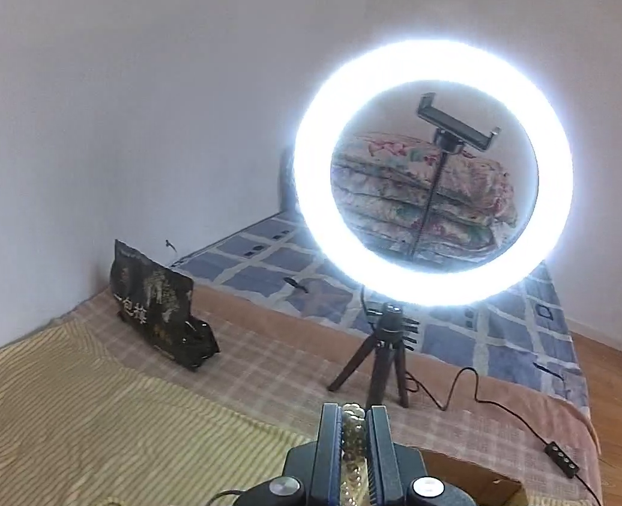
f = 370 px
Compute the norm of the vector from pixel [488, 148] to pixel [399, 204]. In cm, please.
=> 91.2
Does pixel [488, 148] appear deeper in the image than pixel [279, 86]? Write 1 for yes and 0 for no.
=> 0
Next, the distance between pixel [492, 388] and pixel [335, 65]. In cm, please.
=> 130.9
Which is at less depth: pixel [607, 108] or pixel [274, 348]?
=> pixel [274, 348]
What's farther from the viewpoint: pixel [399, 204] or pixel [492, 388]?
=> pixel [399, 204]
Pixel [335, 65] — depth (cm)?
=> 136.7
